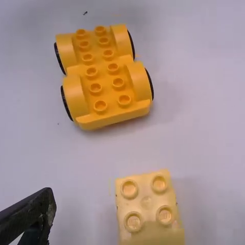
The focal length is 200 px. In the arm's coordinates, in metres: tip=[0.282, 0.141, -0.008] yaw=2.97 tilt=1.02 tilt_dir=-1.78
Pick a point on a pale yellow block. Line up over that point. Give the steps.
Pale yellow block: at (147, 204)
Going straight down, the gripper lands at: (152, 202)
Offset right in the image: about -0.003 m
Offset up in the image: about -0.001 m
Image right, in the arm's axes = (cos(yaw), sin(yaw)) = (cos(2.97), sin(2.97)) = (-0.985, 0.171)
Image up, in the arm's axes = (-sin(yaw), cos(yaw)) = (-0.171, -0.985)
Move = offset right * image right + offset up * image up = -0.003 * (-0.985, 0.171) + (-0.001) * (-0.171, -0.985) = (0.003, 0.000) m
Target = tip + move = (0.282, 0.141) + (0.003, 0.000) = (0.285, 0.141) m
Length of the move = sqrt(0.003^2 + 0.000^2) = 0.003 m
Lined up before the move (within 0.02 m)? 0.003 < 0.02, so yes
